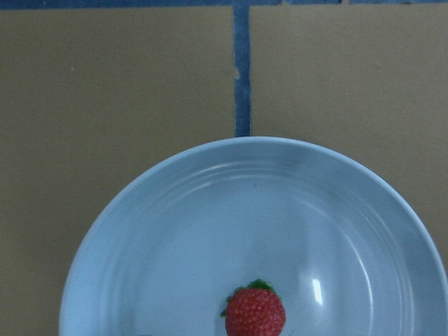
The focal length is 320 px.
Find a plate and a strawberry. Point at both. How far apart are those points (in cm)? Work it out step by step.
Plate: at (140, 230), depth ≈ 17.5 cm
Strawberry: at (256, 312), depth ≈ 17.7 cm
Difference across the image ≈ 7.8 cm
Depth difference = 17.7 - 17.5 = 0.2 cm
Straight-line distance = sqrt(difference across the image^2 + depth difference^2) = sqrt(7.8^2 + 0.2^2) = 7.8 cm
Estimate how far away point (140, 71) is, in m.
0.188
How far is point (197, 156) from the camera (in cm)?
16.4
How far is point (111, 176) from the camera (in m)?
0.188
